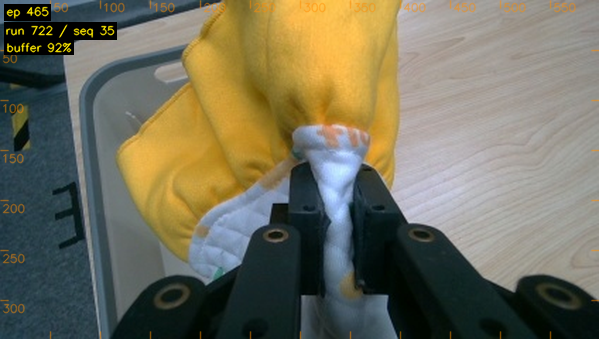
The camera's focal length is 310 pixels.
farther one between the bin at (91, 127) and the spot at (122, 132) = The spot at (122, 132)
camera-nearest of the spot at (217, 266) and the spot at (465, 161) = The spot at (217, 266)
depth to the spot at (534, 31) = 40.3 cm
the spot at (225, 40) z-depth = 11.5 cm
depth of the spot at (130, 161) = 16.9 cm
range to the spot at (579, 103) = 35.6 cm
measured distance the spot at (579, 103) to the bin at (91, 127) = 50.8 cm
